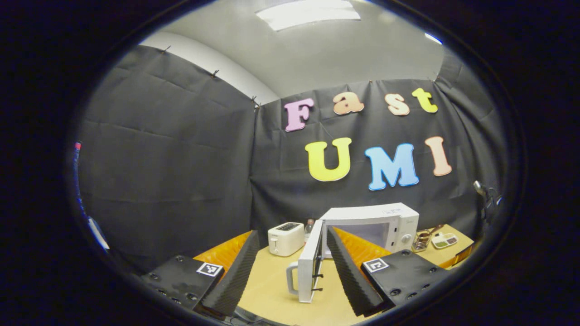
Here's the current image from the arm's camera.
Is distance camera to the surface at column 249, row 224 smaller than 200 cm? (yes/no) yes
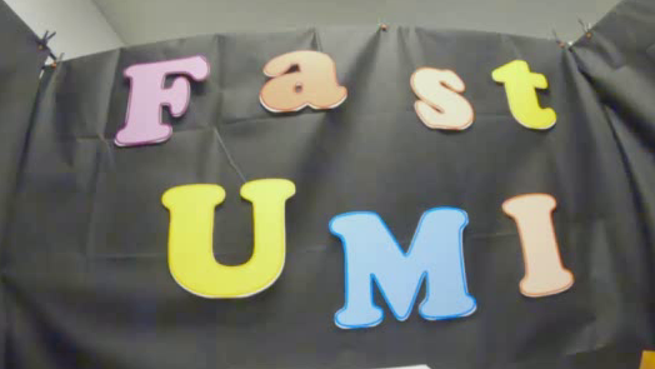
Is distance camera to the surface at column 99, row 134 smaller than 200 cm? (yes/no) yes
